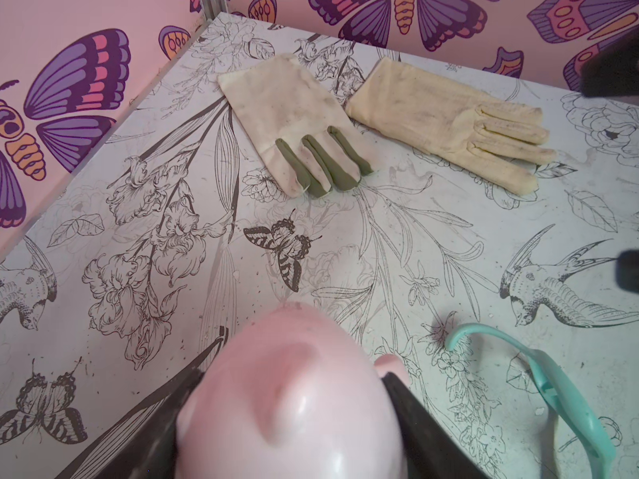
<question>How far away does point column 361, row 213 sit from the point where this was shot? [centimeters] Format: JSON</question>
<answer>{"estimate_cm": 32.3}</answer>
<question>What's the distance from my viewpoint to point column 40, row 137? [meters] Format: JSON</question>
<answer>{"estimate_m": 0.305}</answer>
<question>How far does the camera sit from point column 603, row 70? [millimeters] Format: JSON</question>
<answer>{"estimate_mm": 120}</answer>
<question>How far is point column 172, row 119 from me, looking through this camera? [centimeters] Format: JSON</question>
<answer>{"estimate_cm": 37.2}</answer>
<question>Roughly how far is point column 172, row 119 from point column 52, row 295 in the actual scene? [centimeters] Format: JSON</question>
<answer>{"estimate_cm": 25.8}</answer>
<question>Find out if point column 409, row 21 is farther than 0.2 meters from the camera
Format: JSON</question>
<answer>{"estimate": true}</answer>
